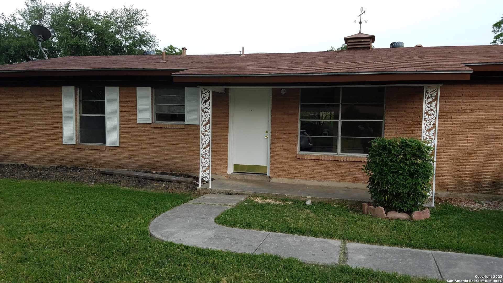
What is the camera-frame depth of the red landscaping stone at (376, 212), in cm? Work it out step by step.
Edge pixels: (366, 210), (385, 213)
Actual size parallel to the image plane ~ 33.6 cm
Size in pixels = sqrt((385 - 366)**2 + (213 - 210)**2) = 19 px
Focal length ~ 340 px
Depth = focal length * actual size / size in pixels = 340 * 33.6 / 19 = 601.3 cm
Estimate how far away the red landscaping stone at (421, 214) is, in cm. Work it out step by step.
Edge pixels: (411, 217), (429, 212)
Actual size parallel to the image plane ~ 32.1 cm
Size in pixels = sqrt((429 - 411)**2 + (217 - 212)**2) = 19 px
Depth = focal length * actual size / size in pixels = 340 * 32.1 / 19 = 574.4 cm
